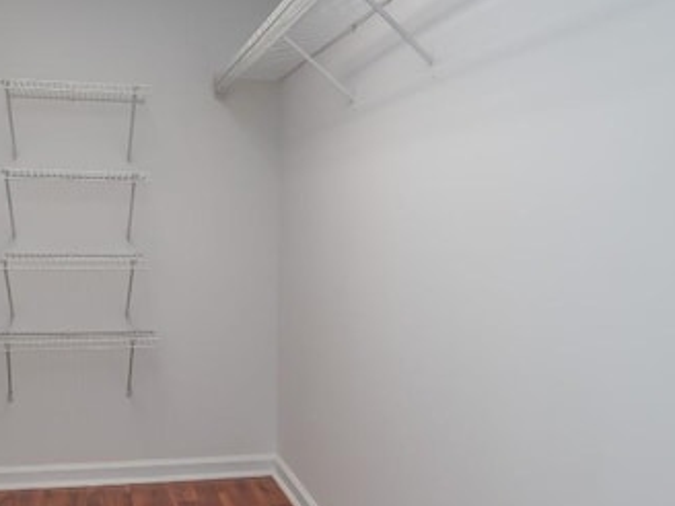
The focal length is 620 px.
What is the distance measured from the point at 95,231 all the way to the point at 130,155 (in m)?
0.41

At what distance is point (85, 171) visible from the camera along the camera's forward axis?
9.19ft

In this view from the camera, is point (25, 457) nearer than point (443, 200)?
No

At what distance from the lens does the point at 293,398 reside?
298cm

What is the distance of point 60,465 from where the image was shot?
9.37ft

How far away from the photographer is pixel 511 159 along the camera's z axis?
1459 mm

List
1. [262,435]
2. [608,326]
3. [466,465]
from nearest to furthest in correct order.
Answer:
[608,326] → [466,465] → [262,435]

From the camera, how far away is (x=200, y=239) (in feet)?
10.0

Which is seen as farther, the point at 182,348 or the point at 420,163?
the point at 182,348

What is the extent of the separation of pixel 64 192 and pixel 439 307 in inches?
76.4

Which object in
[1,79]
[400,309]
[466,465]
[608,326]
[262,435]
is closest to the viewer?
[608,326]

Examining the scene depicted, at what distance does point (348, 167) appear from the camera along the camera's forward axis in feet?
7.68

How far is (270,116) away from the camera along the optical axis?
10.4 ft

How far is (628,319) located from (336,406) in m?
1.47

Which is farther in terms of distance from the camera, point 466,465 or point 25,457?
point 25,457

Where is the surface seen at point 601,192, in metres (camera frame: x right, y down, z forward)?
(0.46, -0.11, 1.22)

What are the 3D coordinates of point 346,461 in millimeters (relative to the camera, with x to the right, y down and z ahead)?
(19, 772, 2371)

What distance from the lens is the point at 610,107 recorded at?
1.20 m

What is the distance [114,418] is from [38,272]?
0.81 meters

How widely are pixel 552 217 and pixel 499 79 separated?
1.19 feet

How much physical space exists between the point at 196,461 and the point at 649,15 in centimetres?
273

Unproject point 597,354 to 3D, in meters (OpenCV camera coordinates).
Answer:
(0.46, 0.18, 1.23)

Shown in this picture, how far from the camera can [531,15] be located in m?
1.39
